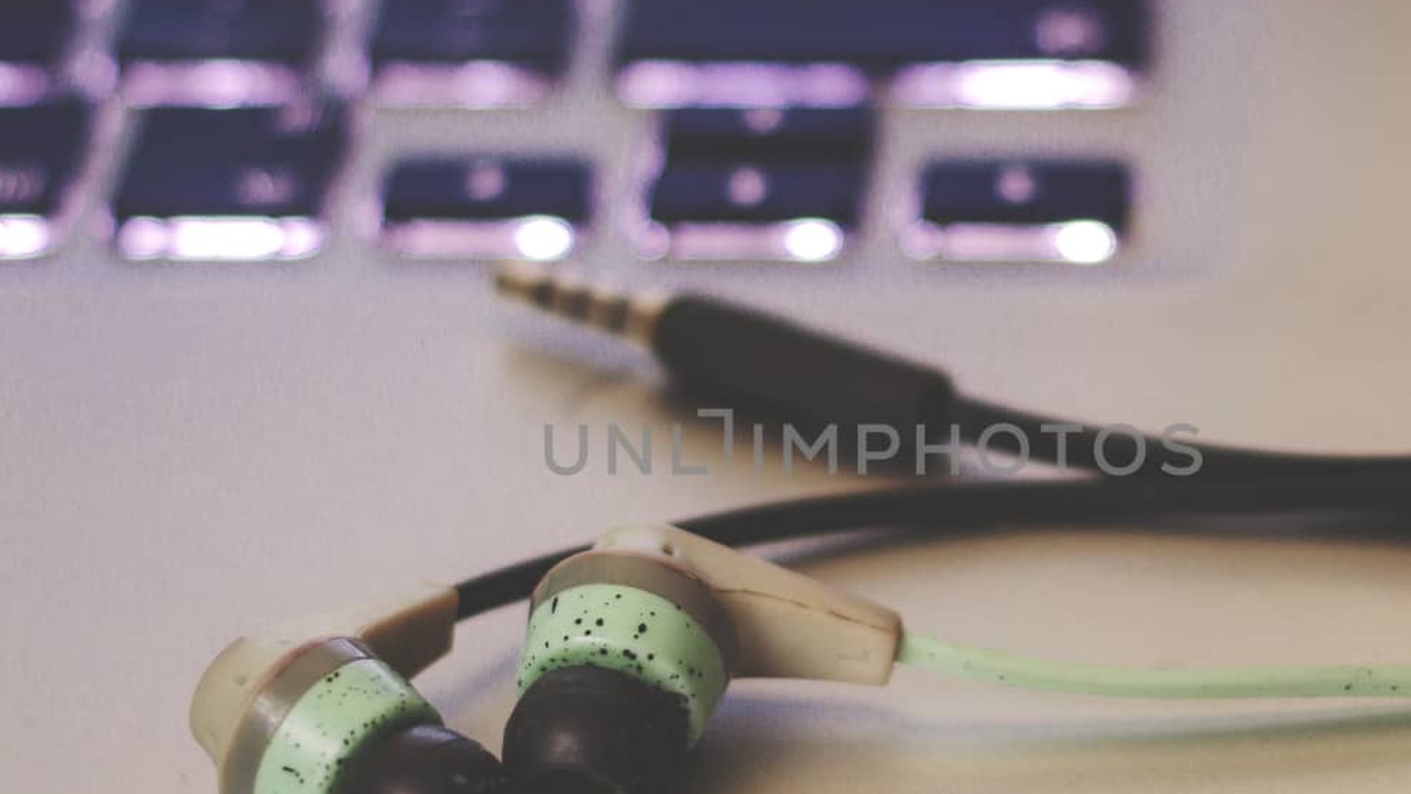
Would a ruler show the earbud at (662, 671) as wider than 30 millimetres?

No.

